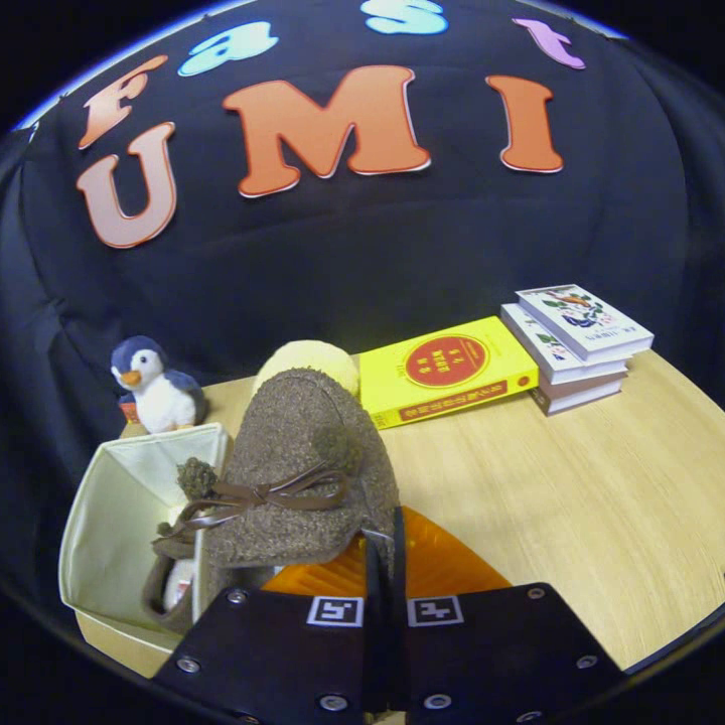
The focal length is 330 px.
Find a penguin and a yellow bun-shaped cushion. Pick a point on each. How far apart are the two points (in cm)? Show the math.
Penguin: at (165, 391), depth ≈ 46.7 cm
Yellow bun-shaped cushion: at (304, 353), depth ≈ 46.8 cm
Offset across the image ≈ 26.2 cm
Depth offset = 46.8 - 46.7 = 0.1 cm
Distance = √(offset across the image² + depth offset²) = √(26.2² + 0.1²) = 26.2 cm
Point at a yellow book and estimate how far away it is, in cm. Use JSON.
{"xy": [447, 371], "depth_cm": 48.7}
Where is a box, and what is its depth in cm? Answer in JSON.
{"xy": [130, 496], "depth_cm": 29.5}
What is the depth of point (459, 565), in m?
0.088
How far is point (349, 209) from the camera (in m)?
0.549
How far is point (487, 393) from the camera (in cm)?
45.9
